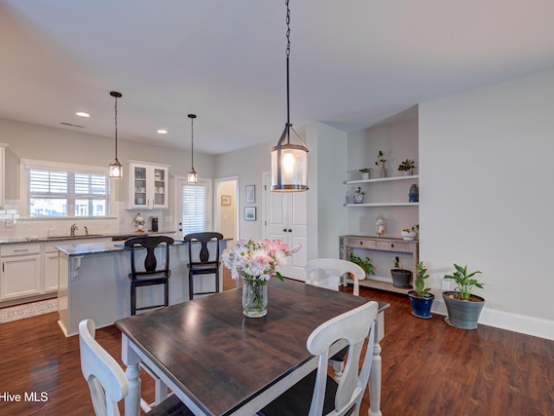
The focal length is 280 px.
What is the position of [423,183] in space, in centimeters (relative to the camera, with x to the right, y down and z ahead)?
(193, -32, 373)

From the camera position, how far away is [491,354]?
2.62m

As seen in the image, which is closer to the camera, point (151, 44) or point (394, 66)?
point (151, 44)

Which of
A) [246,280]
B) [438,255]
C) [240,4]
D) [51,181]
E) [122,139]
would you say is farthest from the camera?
[122,139]

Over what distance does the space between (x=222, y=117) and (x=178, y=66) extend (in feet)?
4.90

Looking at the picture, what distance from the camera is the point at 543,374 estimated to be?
230 cm

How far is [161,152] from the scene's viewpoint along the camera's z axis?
5976 mm

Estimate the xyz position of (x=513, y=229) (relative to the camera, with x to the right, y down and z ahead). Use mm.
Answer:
(2600, 236, 3120)

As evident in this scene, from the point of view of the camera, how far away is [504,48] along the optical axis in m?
2.51

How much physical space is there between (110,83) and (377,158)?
401cm

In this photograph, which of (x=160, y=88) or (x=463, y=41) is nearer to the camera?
(x=463, y=41)

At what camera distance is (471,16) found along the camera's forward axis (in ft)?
6.84

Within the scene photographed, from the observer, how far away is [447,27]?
2.21 meters

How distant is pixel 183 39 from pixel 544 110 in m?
3.65

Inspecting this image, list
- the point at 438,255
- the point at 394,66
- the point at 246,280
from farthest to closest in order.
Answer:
the point at 438,255 → the point at 394,66 → the point at 246,280

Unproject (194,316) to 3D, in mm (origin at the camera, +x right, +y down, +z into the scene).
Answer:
(-455, 592, 1509)

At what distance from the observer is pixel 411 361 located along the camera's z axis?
2.46 m

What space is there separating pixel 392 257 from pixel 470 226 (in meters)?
1.42

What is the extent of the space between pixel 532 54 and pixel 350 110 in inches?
75.0

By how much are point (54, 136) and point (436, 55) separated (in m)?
5.61

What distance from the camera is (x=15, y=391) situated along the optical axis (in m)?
2.00

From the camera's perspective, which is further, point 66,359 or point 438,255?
point 438,255

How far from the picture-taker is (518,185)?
3.09 m
